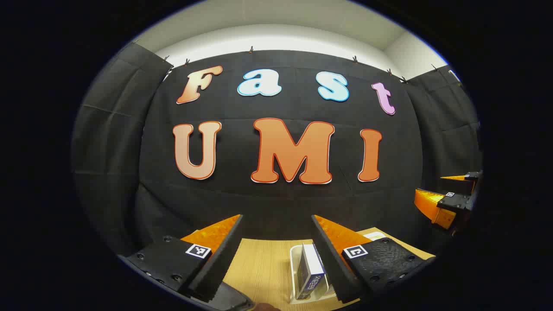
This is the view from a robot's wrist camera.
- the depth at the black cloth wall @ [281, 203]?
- About 0.645 m from the camera.
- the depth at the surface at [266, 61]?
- About 0.643 m from the camera.
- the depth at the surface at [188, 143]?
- About 0.646 m from the camera.
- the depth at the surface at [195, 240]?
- About 0.075 m from the camera.
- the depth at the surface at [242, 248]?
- About 0.561 m from the camera.
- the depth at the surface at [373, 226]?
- About 0.643 m from the camera.
